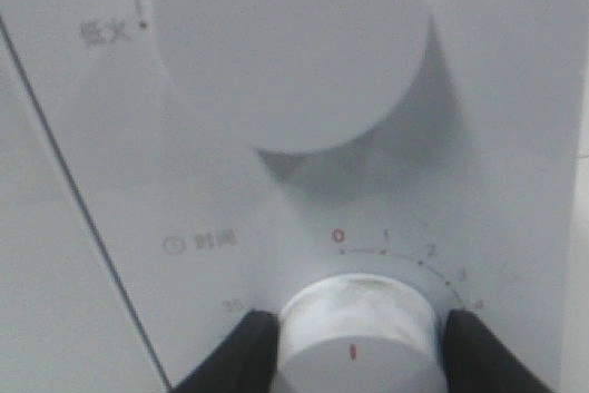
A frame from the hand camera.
The side offset from the fingertips to the round button at [291, 56] works out to 0.009 m to the left.
The distance between the lens and the round button at [291, 56] is 0.069 m.
